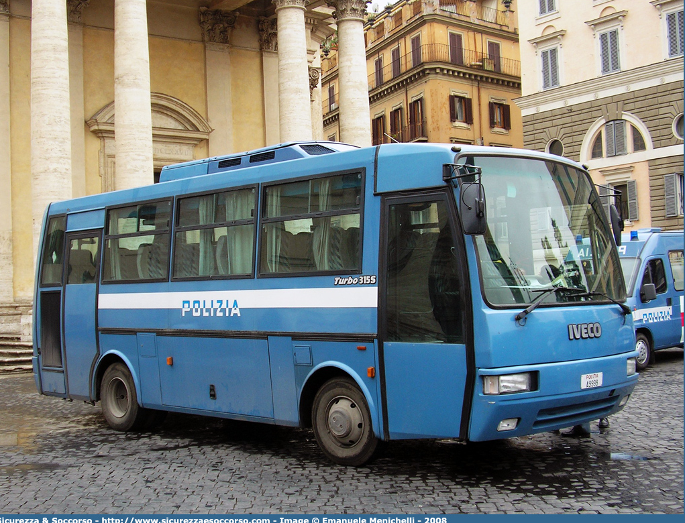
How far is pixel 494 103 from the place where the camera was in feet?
146

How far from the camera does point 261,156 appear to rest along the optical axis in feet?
27.8

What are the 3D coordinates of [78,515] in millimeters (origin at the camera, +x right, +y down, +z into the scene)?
(-1915, 1850, 5794)

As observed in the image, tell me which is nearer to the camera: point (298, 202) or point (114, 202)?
point (298, 202)

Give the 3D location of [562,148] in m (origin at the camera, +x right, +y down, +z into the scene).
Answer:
(8.90, -4.57, 32.30)

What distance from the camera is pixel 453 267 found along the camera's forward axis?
6.30 metres

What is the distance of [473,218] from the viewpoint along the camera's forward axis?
596 cm

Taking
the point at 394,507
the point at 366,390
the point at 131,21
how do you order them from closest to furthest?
the point at 394,507
the point at 366,390
the point at 131,21

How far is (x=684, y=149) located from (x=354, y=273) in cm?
2386

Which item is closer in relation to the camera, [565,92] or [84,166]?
[84,166]

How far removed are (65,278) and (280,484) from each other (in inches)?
208

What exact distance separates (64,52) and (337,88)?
3641cm

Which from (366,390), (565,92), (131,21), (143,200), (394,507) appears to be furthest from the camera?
(565,92)

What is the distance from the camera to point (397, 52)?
45.9 meters

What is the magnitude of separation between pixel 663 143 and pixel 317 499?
2633 centimetres

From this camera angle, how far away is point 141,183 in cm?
1911

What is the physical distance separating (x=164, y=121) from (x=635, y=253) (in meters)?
15.9

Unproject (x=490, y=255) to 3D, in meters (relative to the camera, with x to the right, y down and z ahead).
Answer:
(1.16, -0.05, 6.27)

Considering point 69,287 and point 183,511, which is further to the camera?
point 69,287

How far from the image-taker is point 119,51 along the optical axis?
64.4 ft

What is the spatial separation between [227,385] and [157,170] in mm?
17942

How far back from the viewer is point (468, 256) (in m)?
6.21

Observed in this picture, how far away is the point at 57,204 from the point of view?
11.0 meters
